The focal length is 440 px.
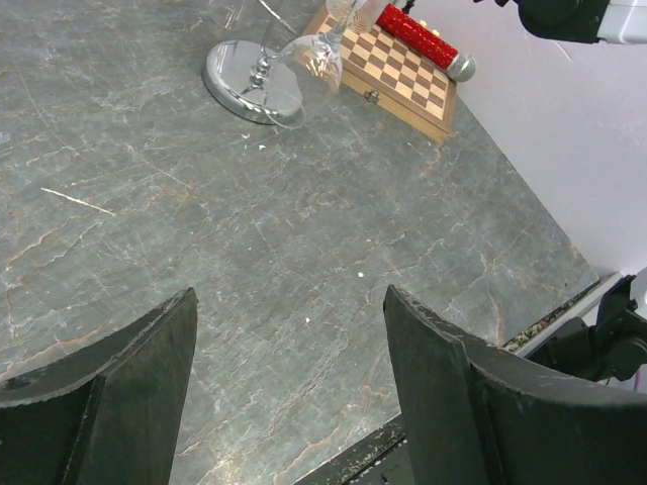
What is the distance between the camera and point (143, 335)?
0.322 ft

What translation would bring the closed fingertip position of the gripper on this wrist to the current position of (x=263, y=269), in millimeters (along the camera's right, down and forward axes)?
(-53, 9, 311)

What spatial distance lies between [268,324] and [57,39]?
41.3 centimetres

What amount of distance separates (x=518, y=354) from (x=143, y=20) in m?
0.660

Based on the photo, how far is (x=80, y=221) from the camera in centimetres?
39.3

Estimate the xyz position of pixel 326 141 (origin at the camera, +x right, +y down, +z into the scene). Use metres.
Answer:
(0.003, -0.141, 0.617)

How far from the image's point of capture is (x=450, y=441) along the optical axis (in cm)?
9.1

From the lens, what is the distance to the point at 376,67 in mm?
739

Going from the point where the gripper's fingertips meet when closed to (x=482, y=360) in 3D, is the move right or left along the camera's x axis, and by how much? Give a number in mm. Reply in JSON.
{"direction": "right", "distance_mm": 43}

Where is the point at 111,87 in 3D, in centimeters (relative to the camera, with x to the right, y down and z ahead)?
(-24.5, -18.0, 49.0)

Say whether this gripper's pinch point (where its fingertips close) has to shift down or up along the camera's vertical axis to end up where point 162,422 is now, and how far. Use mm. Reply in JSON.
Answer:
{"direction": "down", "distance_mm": 26}

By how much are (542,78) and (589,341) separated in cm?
49.8

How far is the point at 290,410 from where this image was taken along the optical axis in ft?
1.294

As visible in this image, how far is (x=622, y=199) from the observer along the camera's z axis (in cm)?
76.2

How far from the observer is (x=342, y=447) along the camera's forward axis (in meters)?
0.400

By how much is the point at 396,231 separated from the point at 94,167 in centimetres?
36.9

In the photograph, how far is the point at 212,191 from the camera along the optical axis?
481 mm

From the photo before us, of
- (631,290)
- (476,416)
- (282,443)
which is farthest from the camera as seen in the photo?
(631,290)

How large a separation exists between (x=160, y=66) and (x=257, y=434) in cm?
45.4

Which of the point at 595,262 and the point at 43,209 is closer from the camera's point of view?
the point at 43,209

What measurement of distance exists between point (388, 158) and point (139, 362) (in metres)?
0.610

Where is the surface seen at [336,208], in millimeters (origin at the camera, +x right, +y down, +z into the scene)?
(15, -43, 556)

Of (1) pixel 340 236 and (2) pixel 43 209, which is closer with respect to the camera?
(2) pixel 43 209

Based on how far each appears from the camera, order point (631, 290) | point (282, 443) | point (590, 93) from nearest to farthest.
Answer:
point (282, 443) → point (631, 290) → point (590, 93)

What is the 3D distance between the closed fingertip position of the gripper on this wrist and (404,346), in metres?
0.042

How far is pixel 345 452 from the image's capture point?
0.400 metres

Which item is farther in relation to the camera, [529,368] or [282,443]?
[282,443]
